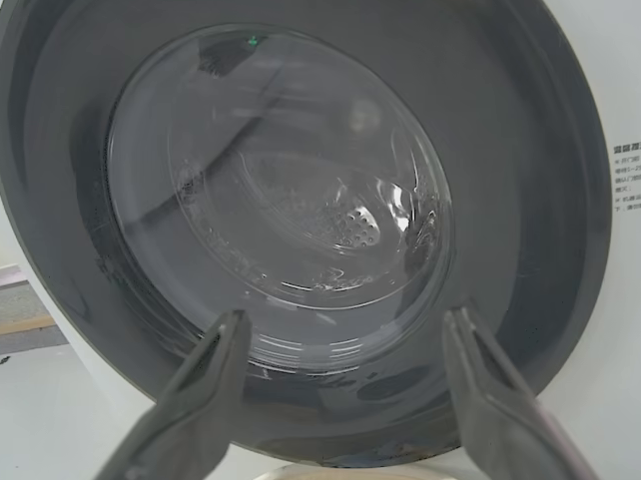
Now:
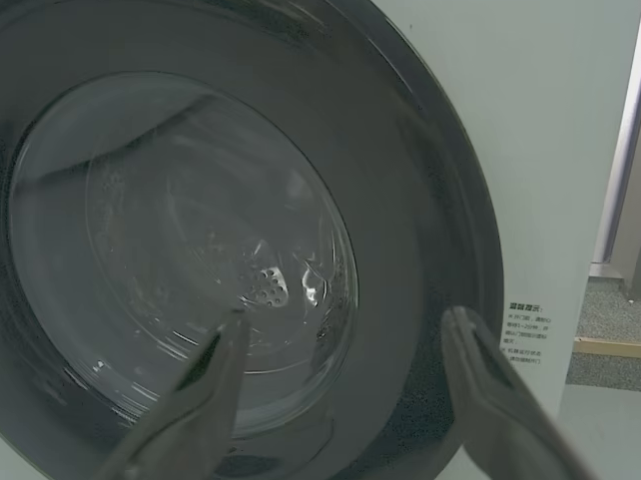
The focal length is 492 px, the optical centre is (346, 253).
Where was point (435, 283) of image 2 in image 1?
[523, 144]
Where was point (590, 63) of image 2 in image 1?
out of view
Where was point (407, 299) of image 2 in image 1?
[498, 172]
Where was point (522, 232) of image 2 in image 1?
[606, 63]
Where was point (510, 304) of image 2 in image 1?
[615, 149]
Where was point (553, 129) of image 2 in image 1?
out of view
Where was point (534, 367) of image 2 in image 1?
out of view
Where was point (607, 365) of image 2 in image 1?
out of view
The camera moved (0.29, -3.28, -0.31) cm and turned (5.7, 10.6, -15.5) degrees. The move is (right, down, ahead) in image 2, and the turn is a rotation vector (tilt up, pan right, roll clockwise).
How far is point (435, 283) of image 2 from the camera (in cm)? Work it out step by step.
In image 1: (523, 144)
Lens distortion: small
With the camera's turn undone = (523, 144) rotated by (-5.7, -10.6, 15.5) degrees = (440, 234)
Parallax in y = 234 − 283 = -49 px
Pixels from centre = 234 − 253 = -19 px
Depth = (focal length × move down − pixels from centre × move ahead) ÷ parallax = (492 × (-3.28) − (-19) × (-0.31)) ÷ (-49) = (-1613.76 − 5.89) ÷ (-49) = -1619.65 ÷ (-49) = 33.1 cm
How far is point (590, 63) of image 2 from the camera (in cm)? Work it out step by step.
In image 1: out of view, so can't triangulate
Depth ≈ 30.1 cm
